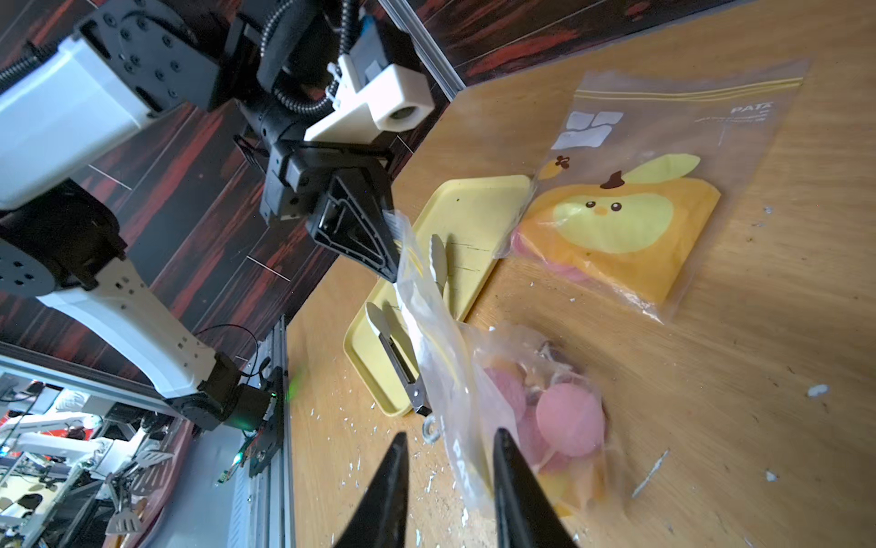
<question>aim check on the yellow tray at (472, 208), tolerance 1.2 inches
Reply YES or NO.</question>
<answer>NO</answer>
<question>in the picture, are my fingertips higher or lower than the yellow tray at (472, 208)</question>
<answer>lower</answer>
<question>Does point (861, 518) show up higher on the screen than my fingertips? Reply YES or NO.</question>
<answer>NO</answer>
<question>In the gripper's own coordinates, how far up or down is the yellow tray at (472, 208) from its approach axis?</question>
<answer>down by 1.3 inches</answer>
